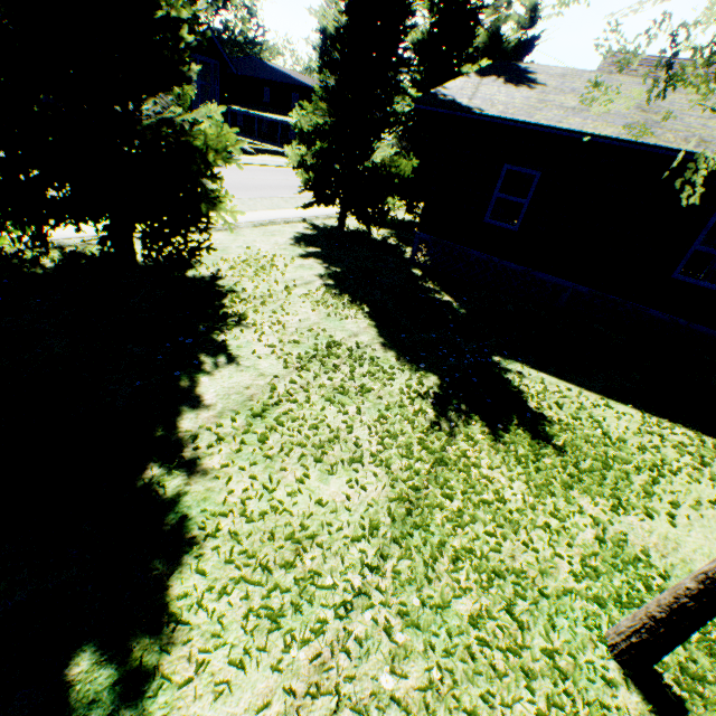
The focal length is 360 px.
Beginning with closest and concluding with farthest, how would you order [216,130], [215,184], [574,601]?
[574,601], [216,130], [215,184]

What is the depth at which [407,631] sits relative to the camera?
3072 mm

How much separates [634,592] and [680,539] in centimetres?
136

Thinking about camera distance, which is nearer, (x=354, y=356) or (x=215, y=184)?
(x=354, y=356)

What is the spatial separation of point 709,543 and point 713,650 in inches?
66.2

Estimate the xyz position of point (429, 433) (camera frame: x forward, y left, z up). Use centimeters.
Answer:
(527, -105, -111)

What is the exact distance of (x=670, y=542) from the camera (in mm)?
4457

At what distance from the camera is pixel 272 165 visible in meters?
27.7

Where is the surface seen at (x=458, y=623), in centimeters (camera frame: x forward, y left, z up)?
(321, -90, -238)

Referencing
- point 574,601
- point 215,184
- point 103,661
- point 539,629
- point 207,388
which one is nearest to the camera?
point 103,661

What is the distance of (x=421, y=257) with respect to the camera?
12547 millimetres

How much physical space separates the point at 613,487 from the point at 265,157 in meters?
37.4

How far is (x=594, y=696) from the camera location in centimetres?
295

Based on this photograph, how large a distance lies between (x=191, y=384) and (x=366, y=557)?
337 centimetres

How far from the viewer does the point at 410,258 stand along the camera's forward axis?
12.8 metres

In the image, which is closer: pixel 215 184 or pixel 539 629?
pixel 539 629

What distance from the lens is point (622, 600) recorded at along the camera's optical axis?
3.70 metres

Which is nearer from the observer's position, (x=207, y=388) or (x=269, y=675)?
(x=269, y=675)

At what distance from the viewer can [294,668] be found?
272cm

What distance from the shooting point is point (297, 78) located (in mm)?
44781

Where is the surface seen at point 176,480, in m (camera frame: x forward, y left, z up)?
(3.85, 1.95, -1.32)

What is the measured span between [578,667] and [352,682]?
198cm

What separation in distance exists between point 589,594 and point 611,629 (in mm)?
368
